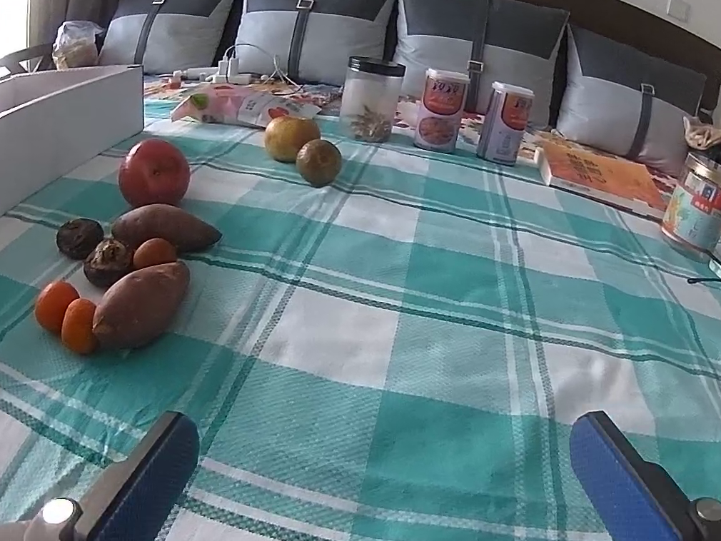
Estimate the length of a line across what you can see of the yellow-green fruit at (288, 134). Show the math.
Actual size ~ 6.1 cm
Opposite edges: (268, 153), (307, 118)
Size in the image = sqrt((307 - 268)**2 + (153 - 118)**2) = 52 px
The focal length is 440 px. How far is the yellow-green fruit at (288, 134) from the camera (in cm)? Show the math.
Depth = focal length * actual size / size in the image = 440 * 6.1 / 52 = 51.6 cm
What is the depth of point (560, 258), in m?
0.403
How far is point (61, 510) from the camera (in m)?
0.058
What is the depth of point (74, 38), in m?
1.157
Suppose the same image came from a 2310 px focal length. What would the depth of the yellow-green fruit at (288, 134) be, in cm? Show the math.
Depth = focal length * actual size / size in the image = 2310 * 6.1 / 52 = 271.0 cm
